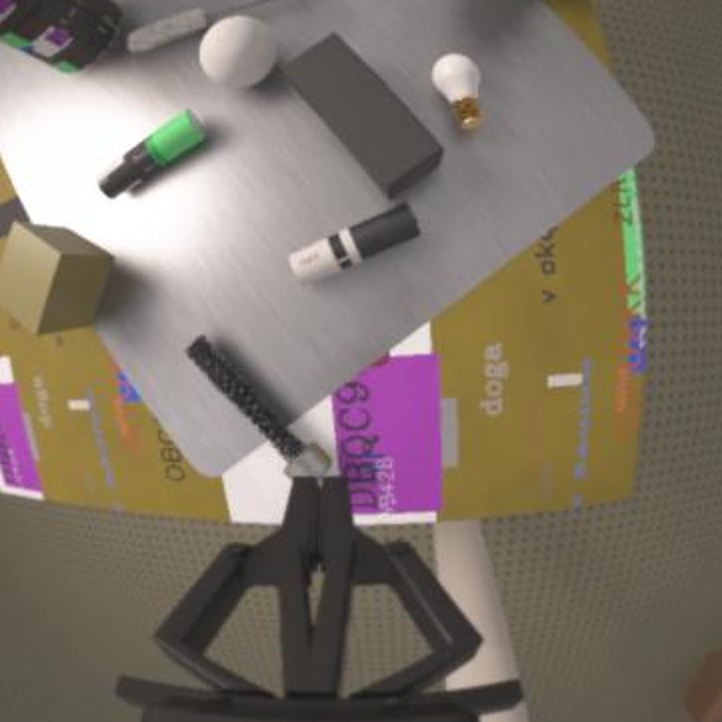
[INFO] L/R of the block at column 51, row 277 w.r.t. gripper: left
[INFO] end effector to the ball at column 239, row 51 axial: 12.0 centimeters
[INFO] fingertips to the block at column 365, row 115: 16.3 centimeters
[INFO] fingers to the bolt at column 253, row 407 forward along the gripper's pointing direction: 8.4 centimeters
[INFO] end effector approach offset of the battery at column 355, row 245: 10.0 centimeters
